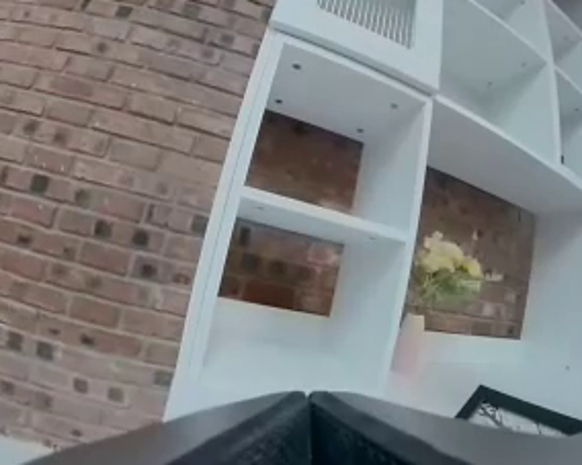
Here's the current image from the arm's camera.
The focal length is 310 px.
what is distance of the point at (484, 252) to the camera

0.88 m

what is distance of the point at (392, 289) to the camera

0.44 m

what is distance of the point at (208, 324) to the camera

0.36 m

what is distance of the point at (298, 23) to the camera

0.40 m

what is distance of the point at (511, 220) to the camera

0.93 m

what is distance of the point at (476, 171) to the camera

0.70 m

